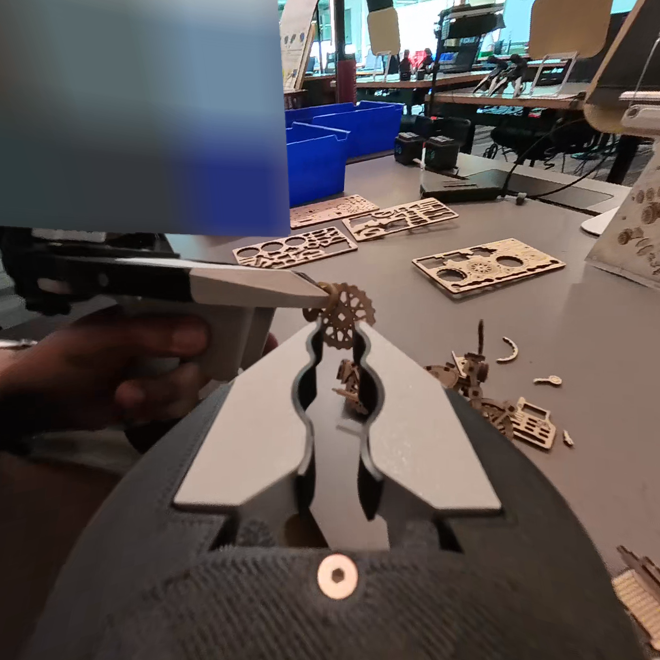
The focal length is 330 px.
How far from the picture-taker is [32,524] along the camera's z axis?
151mm

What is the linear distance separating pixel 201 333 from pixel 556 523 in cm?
15.2

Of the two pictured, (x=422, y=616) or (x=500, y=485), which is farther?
(x=500, y=485)

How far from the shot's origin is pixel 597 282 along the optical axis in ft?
1.203

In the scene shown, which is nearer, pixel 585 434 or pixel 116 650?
pixel 116 650

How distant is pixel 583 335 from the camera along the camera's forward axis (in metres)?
0.300

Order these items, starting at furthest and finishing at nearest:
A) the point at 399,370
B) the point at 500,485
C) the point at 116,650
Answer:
the point at 399,370
the point at 500,485
the point at 116,650

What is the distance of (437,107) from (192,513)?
2.734 meters

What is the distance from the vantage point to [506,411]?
203 millimetres

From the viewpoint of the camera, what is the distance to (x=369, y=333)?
0.396 ft

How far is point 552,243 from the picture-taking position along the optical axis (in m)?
0.449

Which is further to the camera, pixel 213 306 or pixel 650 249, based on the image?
pixel 650 249

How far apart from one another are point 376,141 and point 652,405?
927mm

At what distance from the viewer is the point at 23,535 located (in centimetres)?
14.5

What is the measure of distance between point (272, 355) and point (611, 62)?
0.567 metres

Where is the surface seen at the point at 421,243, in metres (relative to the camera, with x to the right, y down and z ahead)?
(0.134, -0.124, 0.479)

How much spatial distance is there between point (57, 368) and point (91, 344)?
0.026m

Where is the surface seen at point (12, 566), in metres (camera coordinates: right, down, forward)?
(-0.131, 0.099, 0.133)

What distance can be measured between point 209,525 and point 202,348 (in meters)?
0.116

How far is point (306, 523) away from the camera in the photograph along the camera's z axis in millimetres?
192

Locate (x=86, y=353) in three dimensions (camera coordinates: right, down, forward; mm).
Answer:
(-123, 13, 170)

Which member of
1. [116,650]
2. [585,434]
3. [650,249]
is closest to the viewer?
[116,650]

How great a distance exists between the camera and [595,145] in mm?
1921
